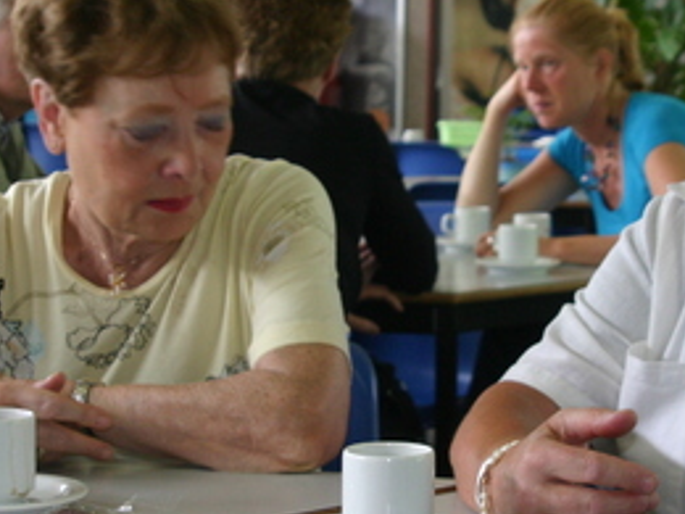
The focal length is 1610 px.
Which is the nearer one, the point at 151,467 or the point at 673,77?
the point at 151,467

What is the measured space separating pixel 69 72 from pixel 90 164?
0.12 meters

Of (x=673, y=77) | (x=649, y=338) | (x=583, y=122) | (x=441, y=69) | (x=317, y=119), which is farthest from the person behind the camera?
(x=441, y=69)

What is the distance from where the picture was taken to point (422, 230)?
11.1 feet

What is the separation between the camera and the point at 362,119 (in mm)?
3284

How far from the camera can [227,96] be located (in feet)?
6.95

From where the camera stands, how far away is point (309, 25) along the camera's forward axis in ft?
10.5

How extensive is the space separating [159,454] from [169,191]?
13.5 inches

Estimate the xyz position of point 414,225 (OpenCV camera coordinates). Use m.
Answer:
(0.15, -0.07, 3.38)

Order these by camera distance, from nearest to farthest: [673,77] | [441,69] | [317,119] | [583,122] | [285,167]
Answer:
[285,167]
[317,119]
[583,122]
[673,77]
[441,69]

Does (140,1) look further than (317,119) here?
No

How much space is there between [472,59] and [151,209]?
10.3 m

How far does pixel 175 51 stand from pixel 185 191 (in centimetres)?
18

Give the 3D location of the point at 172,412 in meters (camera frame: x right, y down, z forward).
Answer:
(-0.20, 0.18, 1.88)

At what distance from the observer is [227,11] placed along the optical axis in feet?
6.88

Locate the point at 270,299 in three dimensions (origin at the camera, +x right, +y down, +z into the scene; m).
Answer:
(-0.09, 0.05, 2.03)

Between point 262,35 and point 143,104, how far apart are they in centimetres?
120

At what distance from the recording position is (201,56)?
2064mm

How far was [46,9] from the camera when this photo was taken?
206 centimetres

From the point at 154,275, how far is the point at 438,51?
33.7ft

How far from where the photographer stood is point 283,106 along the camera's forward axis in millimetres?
3223

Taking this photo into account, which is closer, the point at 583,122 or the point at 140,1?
the point at 140,1

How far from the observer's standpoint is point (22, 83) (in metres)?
3.29
